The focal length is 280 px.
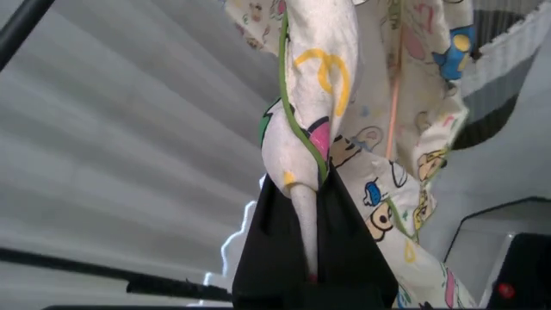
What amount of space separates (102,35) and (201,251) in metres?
1.04

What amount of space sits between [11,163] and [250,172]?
0.94 meters

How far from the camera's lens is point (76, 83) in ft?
2.97

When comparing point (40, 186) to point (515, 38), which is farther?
point (40, 186)

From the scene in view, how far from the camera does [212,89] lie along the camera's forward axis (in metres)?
1.22

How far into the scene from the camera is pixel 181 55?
108.9cm

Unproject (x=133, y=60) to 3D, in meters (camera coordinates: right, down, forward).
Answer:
(-0.504, -0.345, 0.991)

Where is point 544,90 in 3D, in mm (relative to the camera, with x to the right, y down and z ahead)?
(898, -221, 921)

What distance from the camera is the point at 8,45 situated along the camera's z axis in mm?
398

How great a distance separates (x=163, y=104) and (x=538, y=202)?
1.19 metres

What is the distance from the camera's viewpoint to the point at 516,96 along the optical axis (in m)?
0.80

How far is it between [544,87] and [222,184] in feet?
4.30

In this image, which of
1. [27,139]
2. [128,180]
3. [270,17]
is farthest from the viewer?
[128,180]

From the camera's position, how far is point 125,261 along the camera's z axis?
118.7 cm

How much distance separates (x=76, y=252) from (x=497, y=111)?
5.017ft

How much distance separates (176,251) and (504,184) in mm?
1335

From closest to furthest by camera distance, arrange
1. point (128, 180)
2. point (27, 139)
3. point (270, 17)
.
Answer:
point (270, 17) → point (27, 139) → point (128, 180)

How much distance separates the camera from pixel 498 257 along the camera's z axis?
62.5cm

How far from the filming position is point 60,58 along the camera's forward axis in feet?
2.80

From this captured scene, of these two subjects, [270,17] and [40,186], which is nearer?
[270,17]

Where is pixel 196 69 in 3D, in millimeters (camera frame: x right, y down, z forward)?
(-320, -361, 1146)

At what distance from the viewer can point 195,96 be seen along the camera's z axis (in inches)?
46.39

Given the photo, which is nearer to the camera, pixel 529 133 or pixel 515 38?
pixel 515 38
